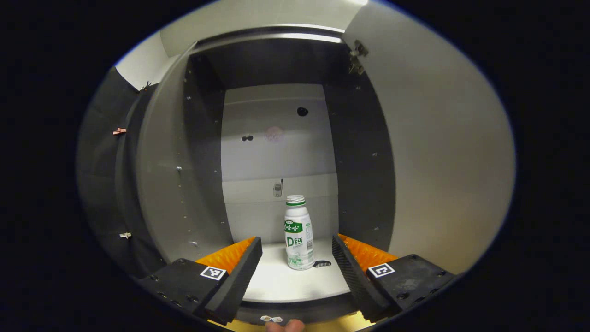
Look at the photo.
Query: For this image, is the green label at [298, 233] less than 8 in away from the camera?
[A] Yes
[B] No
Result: [B] No
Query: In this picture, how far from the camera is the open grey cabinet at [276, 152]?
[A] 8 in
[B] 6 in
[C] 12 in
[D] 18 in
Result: [D] 18 in
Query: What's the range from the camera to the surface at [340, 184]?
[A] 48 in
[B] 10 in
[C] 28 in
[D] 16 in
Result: [D] 16 in
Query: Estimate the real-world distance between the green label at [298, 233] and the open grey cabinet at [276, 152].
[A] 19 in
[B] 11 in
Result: [B] 11 in
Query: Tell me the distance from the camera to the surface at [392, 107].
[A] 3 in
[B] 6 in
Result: [B] 6 in
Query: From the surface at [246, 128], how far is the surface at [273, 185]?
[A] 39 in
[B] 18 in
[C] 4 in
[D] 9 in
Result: [D] 9 in
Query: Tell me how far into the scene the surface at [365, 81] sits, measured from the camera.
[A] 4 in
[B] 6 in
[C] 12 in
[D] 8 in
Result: [D] 8 in
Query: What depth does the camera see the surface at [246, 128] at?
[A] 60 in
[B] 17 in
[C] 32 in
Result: [B] 17 in
